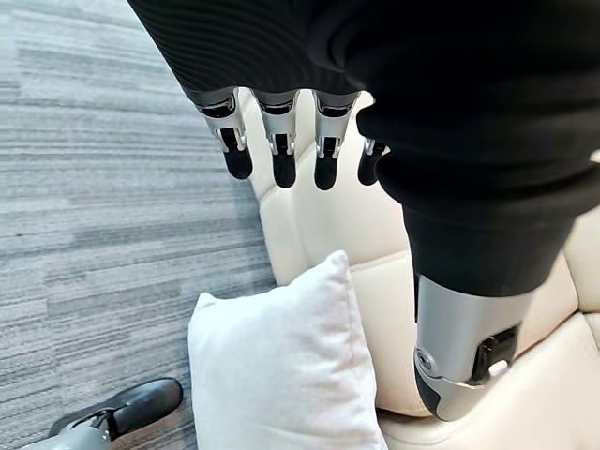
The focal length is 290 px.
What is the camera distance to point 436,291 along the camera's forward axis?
6.6cm

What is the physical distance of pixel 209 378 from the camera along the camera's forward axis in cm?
46.3

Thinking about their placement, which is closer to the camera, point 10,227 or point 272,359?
point 272,359

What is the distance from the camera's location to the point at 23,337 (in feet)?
1.52

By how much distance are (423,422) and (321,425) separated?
0.15m

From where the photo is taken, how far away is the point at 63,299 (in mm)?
498

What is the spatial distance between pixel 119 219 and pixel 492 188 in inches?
25.65

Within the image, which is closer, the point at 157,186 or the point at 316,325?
the point at 316,325

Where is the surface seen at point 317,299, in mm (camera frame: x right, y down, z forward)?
(13, 63, 315)

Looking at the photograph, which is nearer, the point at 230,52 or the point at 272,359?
the point at 230,52

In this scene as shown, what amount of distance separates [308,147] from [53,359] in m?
0.53

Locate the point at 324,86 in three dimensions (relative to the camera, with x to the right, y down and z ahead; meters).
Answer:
(0.006, -0.045, 0.084)

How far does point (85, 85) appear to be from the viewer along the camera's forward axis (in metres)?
0.61

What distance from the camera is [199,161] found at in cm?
67.6

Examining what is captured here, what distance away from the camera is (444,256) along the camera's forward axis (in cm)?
5.9

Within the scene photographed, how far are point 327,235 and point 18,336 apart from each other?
514 millimetres

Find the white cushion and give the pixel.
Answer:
(280, 367)

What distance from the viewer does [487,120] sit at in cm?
4.3
